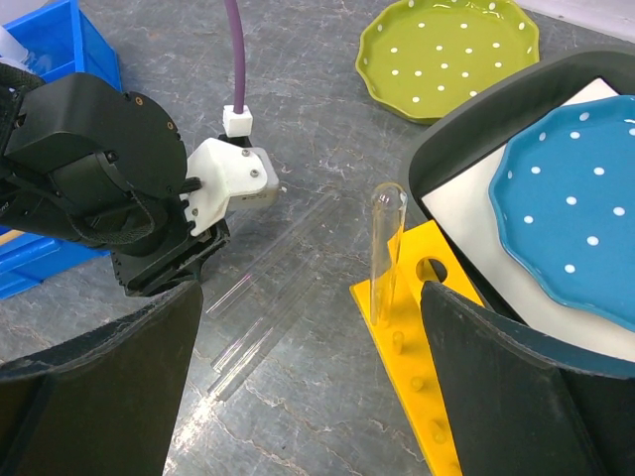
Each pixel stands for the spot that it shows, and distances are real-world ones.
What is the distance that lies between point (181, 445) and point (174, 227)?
7.97 inches

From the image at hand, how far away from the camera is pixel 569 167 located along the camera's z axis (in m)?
0.323

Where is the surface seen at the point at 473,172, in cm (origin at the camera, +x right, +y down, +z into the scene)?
(14.4, -6.1, 35.3)

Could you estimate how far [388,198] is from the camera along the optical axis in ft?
0.625

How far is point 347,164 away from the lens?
1.388ft

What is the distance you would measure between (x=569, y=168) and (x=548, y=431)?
320 millimetres

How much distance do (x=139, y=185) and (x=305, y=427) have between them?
0.249 meters

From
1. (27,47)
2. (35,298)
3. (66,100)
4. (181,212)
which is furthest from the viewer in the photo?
(27,47)

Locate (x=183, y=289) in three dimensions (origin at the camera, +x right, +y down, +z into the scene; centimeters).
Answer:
(-4.6, 1.7, 13.4)

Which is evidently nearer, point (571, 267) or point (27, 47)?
point (571, 267)

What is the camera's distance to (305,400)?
341 mm

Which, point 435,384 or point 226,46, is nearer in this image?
point 435,384

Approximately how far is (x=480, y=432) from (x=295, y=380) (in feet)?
0.881

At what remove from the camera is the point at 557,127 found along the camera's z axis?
13.23 inches

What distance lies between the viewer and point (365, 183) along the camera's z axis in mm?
410

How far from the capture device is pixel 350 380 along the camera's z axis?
0.339 metres

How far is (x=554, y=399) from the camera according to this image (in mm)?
68

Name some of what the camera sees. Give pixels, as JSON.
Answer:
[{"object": "yellow rack", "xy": [437, 388]}]
